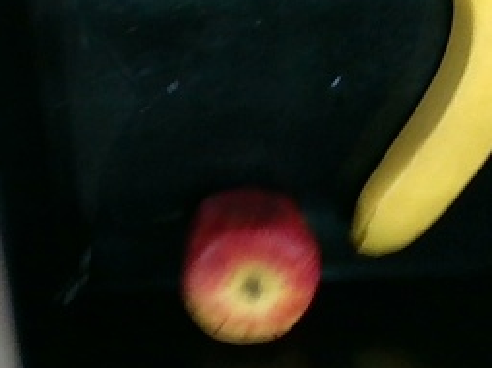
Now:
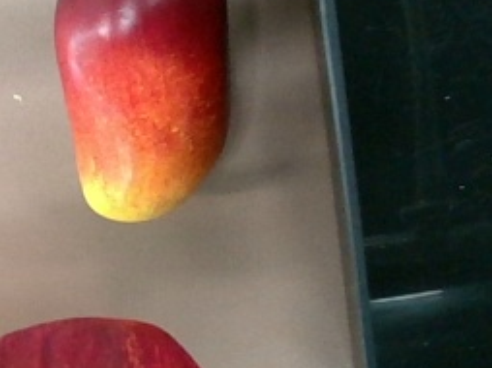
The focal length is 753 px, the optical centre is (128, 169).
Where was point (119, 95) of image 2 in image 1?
out of view
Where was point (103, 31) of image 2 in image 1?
out of view
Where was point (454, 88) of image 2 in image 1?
[138, 21]
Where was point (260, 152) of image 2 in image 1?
out of view
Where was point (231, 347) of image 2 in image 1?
out of view
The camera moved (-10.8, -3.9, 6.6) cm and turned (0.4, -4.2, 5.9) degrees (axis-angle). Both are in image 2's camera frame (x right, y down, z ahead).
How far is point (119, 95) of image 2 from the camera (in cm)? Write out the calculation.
Same point in image 1: out of view, so can't triangulate
Depth ≈ 26.0 cm
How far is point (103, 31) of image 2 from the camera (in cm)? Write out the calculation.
Same point in image 1: out of view, so can't triangulate
Depth ≈ 25.3 cm
